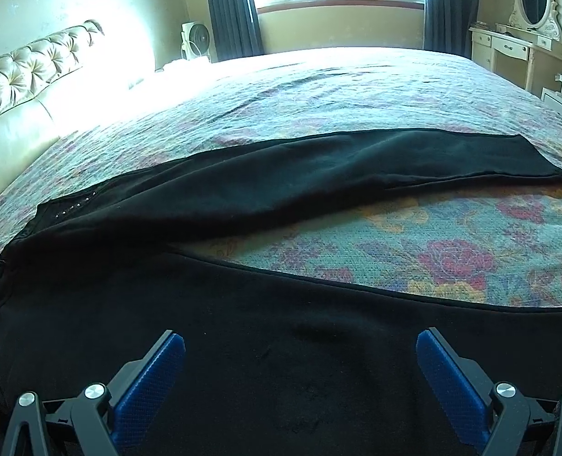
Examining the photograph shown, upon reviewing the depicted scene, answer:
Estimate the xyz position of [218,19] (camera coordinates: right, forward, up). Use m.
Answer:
(-0.703, 2.335, 2.218)

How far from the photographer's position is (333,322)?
0.574ft

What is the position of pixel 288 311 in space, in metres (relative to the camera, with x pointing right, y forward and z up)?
(0.005, 0.187, -0.057)

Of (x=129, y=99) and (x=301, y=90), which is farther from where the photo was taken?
(x=129, y=99)

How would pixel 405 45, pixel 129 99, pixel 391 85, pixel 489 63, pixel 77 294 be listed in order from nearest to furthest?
pixel 77 294 → pixel 391 85 → pixel 129 99 → pixel 489 63 → pixel 405 45

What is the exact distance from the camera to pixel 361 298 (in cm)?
18.3

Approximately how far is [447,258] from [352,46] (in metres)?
3.116

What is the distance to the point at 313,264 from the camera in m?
0.223

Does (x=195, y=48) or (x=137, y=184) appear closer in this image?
(x=137, y=184)

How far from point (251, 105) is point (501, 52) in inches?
95.41

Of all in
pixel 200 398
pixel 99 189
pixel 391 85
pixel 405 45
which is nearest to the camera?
pixel 200 398

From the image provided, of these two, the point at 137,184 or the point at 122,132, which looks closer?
the point at 137,184

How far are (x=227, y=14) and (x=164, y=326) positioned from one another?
3.167m

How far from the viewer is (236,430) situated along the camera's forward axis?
0.130m

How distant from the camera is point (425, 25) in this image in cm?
202.9

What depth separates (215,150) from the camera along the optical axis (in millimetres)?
390

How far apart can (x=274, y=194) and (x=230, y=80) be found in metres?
0.759

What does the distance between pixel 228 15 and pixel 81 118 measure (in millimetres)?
2106

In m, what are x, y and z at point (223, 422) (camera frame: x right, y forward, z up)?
(-0.036, 0.135, -0.113)

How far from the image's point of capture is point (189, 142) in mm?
471

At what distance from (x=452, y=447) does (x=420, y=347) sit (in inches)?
3.09

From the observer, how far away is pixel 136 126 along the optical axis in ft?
2.227

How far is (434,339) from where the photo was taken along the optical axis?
0.287 feet
